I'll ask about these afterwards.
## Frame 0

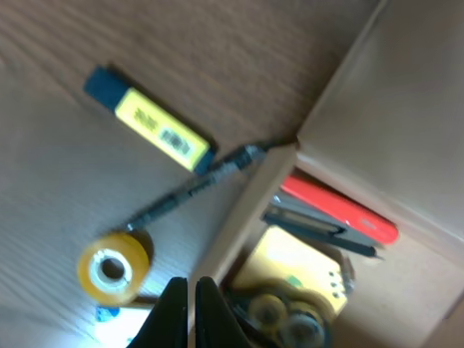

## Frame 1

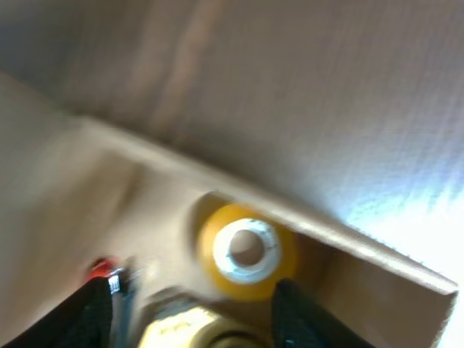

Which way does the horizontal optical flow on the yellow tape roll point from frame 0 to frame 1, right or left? Right.
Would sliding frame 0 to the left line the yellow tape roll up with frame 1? No.
